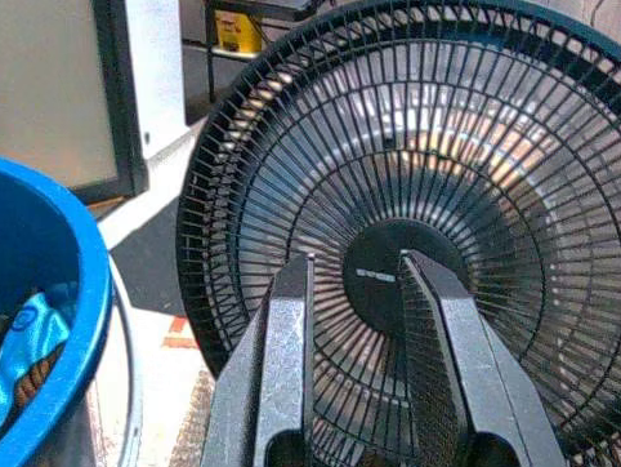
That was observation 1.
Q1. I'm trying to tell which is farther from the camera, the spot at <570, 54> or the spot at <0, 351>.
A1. spot at <0, 351>

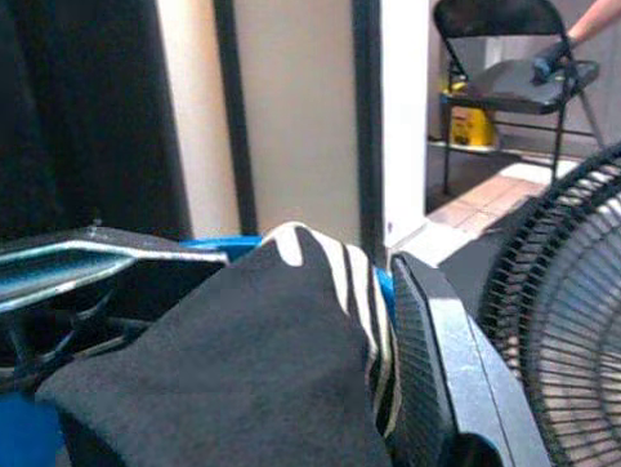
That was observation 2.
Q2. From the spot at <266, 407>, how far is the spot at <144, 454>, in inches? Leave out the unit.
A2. 0.8

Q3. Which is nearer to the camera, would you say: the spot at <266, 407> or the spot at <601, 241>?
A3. spot at <266, 407>

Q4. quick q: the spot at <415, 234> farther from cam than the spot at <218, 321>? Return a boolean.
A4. True

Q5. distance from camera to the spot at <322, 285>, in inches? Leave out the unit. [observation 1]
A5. 14.0

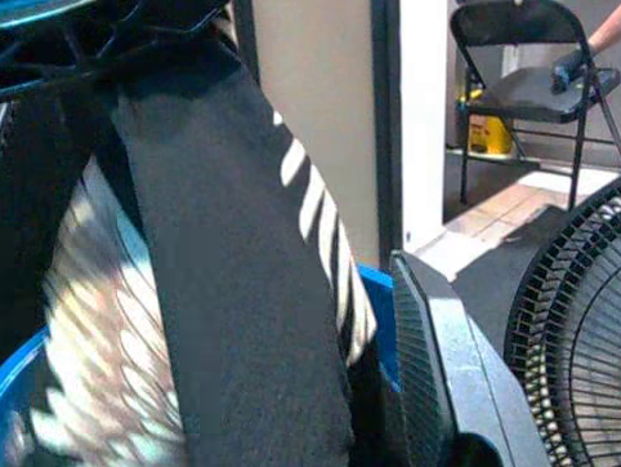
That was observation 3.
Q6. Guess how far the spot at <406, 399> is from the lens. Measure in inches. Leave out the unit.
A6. 3.7

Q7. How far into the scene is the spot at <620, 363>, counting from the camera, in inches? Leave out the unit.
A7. 14.8

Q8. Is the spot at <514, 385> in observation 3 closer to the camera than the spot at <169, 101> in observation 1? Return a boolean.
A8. True

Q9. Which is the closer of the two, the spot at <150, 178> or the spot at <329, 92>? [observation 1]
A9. spot at <329, 92>

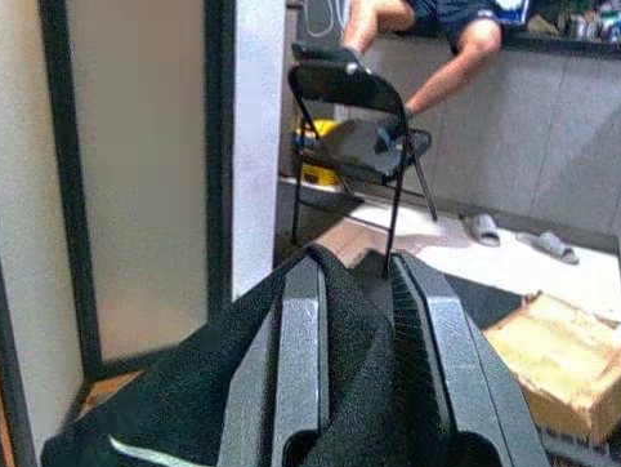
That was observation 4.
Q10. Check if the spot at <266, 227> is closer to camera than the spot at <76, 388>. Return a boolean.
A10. False

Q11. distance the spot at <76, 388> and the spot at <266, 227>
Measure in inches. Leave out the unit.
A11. 22.0

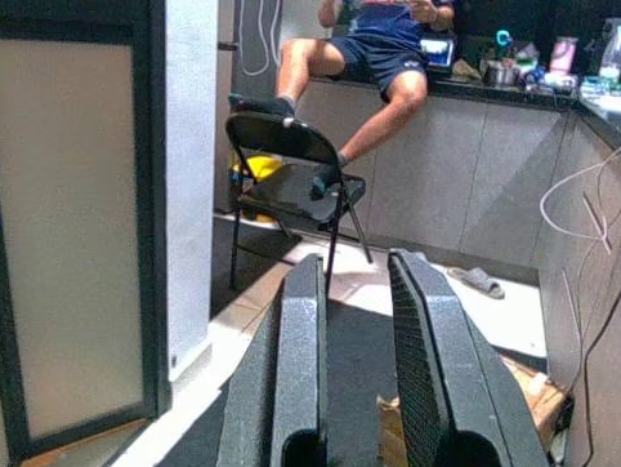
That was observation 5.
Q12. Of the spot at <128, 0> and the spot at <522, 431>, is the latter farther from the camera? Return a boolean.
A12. False

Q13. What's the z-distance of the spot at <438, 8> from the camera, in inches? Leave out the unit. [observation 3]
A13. 46.1

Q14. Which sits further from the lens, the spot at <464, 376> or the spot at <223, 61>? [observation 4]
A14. spot at <223, 61>

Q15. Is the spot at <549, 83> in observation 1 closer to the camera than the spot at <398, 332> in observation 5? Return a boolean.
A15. False

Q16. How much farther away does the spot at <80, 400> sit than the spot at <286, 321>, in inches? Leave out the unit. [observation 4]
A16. 41.1

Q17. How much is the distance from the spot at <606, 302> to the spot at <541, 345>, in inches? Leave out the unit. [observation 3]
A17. 2.3

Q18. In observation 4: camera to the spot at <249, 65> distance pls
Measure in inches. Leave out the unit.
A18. 43.1

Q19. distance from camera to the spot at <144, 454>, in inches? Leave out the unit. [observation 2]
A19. 3.0

